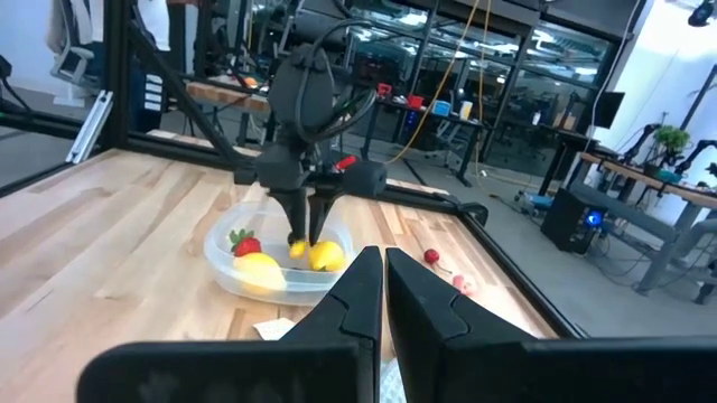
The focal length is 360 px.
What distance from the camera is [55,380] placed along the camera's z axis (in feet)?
0.876

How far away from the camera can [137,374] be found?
0.035 meters

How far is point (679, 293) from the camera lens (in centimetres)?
290.1

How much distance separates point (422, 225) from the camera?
728 mm

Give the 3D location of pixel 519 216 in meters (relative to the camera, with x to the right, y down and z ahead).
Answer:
(1.700, 0.163, 3.788)

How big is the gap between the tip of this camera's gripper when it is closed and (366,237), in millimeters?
504

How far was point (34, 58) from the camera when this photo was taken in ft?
10.293

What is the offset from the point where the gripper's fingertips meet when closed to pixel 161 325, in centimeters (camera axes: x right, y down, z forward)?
(-19.0, 9.7, 22.7)

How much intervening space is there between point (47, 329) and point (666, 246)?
3.514 m

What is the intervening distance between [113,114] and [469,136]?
4.131m

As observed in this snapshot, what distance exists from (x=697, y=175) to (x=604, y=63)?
6.895 ft

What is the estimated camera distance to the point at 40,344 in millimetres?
290

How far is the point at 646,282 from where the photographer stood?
2.739 metres

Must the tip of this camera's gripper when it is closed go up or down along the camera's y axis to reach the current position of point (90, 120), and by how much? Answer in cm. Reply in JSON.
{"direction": "up", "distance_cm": 16.0}

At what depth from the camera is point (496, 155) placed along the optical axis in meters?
4.679

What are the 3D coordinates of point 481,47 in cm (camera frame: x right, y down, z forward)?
(150.1, -183.4, 434.8)

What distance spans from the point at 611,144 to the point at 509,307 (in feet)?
13.966

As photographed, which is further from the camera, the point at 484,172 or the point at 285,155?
the point at 484,172

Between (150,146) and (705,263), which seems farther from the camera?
(705,263)

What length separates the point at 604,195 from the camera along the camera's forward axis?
10.736ft

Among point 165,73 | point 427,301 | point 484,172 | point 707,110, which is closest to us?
point 427,301

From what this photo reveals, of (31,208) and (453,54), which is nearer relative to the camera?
(31,208)

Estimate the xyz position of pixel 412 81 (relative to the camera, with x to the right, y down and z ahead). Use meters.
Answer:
(0.674, -1.412, 4.306)

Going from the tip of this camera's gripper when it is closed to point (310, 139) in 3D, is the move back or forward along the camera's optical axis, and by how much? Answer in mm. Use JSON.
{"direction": "forward", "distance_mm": 254}

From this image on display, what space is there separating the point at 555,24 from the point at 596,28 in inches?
20.02

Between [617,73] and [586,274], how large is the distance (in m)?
2.722

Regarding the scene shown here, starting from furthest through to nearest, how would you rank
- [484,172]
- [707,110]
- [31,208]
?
[484,172] → [707,110] → [31,208]
